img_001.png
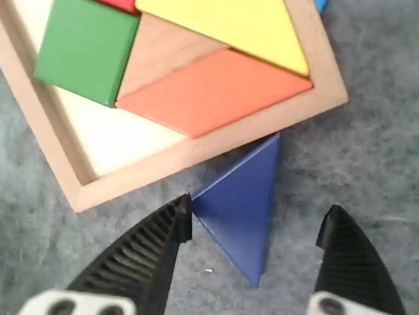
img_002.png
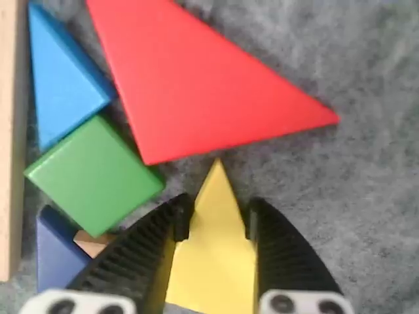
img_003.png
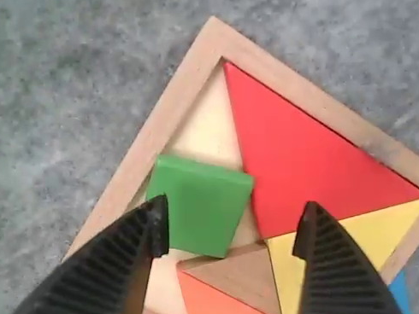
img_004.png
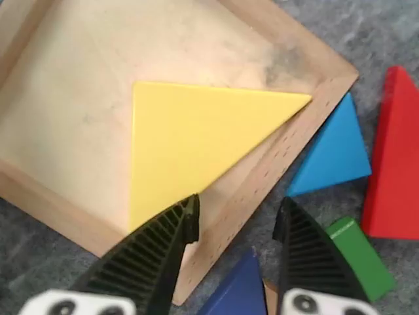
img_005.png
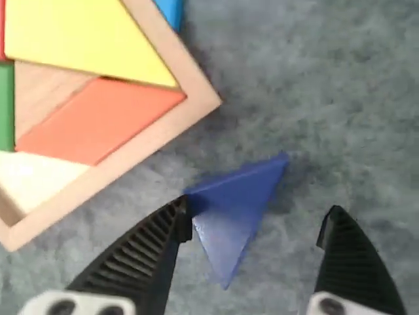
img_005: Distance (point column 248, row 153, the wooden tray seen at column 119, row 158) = 52 mm.
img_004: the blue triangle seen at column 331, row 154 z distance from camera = 117 mm.
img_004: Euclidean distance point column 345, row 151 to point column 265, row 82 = 42 mm.
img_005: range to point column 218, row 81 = 115 mm.
